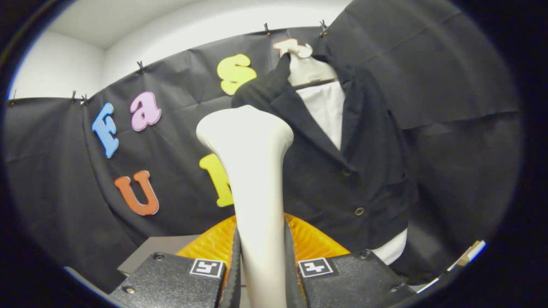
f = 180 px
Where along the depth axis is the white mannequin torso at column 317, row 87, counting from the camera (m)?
0.387
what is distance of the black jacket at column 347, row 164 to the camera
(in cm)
34.9
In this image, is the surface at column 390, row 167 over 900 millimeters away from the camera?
no
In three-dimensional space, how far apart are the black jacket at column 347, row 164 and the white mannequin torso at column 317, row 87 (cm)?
21.8
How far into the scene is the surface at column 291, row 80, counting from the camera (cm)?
38.8
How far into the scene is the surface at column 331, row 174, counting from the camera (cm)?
35.9
